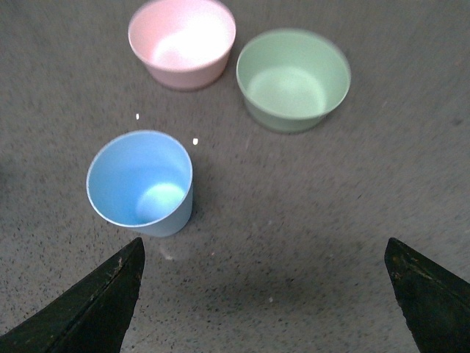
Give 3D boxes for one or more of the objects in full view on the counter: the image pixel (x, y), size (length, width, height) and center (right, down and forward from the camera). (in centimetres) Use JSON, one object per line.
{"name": "green bowl", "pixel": [288, 79], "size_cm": [12.3, 11.4, 4.3], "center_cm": [6.2, -10.2, 32.8]}

